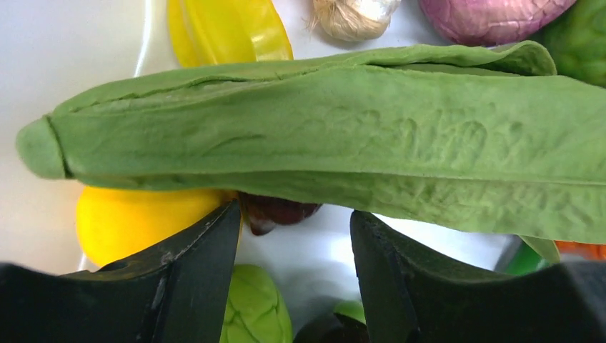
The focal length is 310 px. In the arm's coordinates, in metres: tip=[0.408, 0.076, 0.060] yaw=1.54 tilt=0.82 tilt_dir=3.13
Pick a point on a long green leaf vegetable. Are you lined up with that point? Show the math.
Long green leaf vegetable: pixel (343, 142)
Where the gripper would land if lowered straight down: (293, 213)
Offset right in the picture: about 0.018 m
Offset up in the picture: about 0.032 m
Picture right, in the arm's axes = (cos(yaw), sin(yaw)) = (cos(1.54), sin(1.54)) = (0.031, 1.000)
Picture up, in the arm's axes = (-sin(yaw), cos(yaw)) = (-1.000, 0.031)
Move = offset right * picture right + offset up * picture up = 0.018 * (0.031, 1.000) + 0.032 * (-1.000, 0.031) = (-0.031, 0.019) m
New position = tip + move = (0.408, 0.076) + (-0.031, 0.019) = (0.377, 0.095) m
Distance to move = sqrt((-0.031)^2 + 0.019^2) = 0.036 m
Lined up (within 0.02 m)? 0.036 >= 0.02, so no
